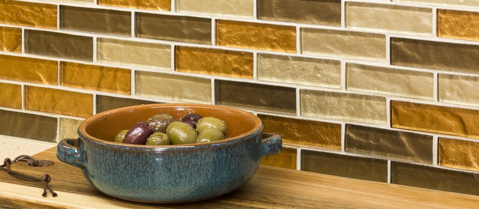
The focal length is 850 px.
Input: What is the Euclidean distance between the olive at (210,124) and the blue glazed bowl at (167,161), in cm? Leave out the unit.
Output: 8.0
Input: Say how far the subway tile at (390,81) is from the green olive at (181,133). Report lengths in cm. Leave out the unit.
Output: 22.9
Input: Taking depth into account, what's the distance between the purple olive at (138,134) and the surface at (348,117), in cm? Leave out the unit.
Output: 24.1
